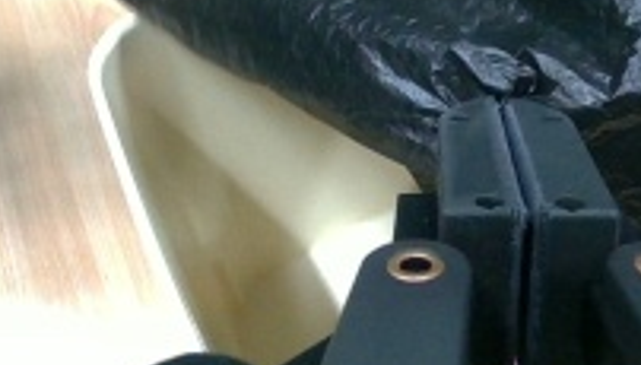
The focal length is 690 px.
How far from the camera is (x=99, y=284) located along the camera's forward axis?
317mm

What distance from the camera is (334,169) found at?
28.1 cm

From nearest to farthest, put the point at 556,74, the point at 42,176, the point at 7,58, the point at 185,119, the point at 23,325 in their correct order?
the point at 556,74
the point at 185,119
the point at 23,325
the point at 42,176
the point at 7,58

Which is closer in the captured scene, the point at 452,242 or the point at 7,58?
the point at 452,242

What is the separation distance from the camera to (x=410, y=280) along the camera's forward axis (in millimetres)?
70

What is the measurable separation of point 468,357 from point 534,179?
29 millimetres

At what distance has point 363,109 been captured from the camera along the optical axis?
149 millimetres

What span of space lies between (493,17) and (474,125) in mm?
53

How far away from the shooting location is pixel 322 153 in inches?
10.69

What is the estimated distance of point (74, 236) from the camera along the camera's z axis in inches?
13.12

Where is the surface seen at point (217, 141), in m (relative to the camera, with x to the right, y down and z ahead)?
(-0.033, -0.014, 0.238)

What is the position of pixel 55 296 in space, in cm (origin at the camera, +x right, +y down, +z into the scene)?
(-10.9, 4.7, 31.4)

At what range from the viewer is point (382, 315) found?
66 millimetres

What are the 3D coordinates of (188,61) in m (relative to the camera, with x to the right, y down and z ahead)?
(-0.038, -0.036, 0.211)

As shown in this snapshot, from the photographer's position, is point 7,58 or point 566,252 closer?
point 566,252

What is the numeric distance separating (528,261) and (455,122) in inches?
1.15

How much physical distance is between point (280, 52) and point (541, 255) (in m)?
0.102

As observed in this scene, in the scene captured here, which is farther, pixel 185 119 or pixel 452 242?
pixel 185 119

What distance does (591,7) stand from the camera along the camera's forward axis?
0.131m

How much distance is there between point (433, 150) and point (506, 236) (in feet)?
0.176

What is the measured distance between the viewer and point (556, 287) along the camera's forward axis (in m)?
0.077

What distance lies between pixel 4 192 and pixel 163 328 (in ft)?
0.378

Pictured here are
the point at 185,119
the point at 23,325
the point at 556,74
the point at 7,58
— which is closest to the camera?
the point at 556,74
